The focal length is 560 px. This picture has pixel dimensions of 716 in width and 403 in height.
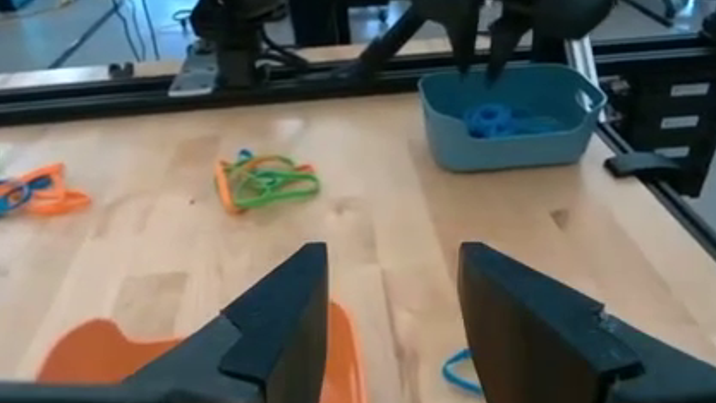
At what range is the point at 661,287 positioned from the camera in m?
0.37

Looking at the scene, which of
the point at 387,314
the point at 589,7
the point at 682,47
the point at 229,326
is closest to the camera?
the point at 229,326

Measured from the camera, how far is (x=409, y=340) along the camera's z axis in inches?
13.67

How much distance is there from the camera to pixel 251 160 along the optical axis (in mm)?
513

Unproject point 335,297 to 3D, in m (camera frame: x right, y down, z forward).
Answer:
(-0.015, 0.065, 0.381)

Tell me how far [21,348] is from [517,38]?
0.42m

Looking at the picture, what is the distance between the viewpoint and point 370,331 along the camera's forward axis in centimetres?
35.5

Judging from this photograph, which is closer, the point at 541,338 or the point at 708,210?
the point at 541,338

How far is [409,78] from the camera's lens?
2.108ft

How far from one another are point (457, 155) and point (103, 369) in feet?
1.04

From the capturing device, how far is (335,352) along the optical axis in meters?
0.30

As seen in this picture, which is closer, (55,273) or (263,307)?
(263,307)

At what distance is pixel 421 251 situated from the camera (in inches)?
16.38

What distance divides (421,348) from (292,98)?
15.14 inches

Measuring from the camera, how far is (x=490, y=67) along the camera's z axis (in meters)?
0.49

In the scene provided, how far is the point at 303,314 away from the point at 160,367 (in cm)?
2.1

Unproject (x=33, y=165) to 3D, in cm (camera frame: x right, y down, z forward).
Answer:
(-32.9, -3.6, 55.1)

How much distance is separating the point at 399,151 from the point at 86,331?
32.9 cm

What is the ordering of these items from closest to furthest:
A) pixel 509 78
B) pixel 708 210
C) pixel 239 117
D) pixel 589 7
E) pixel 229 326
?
pixel 229 326 → pixel 589 7 → pixel 509 78 → pixel 239 117 → pixel 708 210

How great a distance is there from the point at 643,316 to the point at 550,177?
0.16 m

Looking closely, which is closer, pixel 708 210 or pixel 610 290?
pixel 610 290

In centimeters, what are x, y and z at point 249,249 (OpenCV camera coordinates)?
(-8.3, 3.7, 42.8)

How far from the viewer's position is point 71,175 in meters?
0.53
